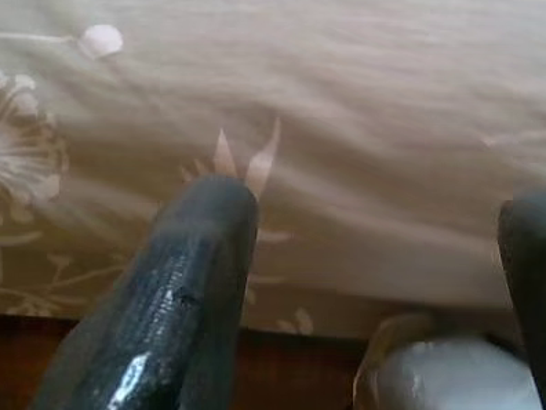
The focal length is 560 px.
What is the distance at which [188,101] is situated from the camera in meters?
0.273

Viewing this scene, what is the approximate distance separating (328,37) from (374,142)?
60mm

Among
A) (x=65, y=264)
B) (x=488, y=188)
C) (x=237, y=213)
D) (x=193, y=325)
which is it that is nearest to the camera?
(x=193, y=325)

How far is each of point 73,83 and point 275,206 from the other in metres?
0.117

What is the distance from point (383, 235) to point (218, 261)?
0.203 m

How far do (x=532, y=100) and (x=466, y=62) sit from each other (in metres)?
0.036

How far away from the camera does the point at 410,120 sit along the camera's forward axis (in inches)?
10.06

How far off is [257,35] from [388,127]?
82 mm

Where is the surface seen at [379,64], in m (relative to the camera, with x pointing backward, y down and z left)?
(-0.265, -0.069, -0.052)

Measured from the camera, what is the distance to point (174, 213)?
0.082 meters

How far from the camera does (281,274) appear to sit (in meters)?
0.293

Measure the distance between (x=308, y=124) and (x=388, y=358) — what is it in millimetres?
123

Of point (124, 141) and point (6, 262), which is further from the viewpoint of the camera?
point (6, 262)

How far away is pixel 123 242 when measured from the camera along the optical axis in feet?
0.973

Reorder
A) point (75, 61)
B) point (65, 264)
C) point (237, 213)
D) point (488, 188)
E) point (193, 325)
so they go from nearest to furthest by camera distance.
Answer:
1. point (193, 325)
2. point (237, 213)
3. point (488, 188)
4. point (75, 61)
5. point (65, 264)

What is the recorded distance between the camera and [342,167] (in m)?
0.261

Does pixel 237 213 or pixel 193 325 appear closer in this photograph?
pixel 193 325

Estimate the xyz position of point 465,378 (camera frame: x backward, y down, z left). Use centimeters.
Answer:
(-23.2, 7.4, -8.2)

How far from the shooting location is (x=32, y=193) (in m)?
0.293

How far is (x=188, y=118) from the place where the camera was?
273mm

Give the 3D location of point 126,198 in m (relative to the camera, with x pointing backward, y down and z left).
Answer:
(-0.285, -0.004, 0.072)

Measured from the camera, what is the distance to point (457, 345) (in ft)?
0.871

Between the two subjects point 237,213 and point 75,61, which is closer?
point 237,213
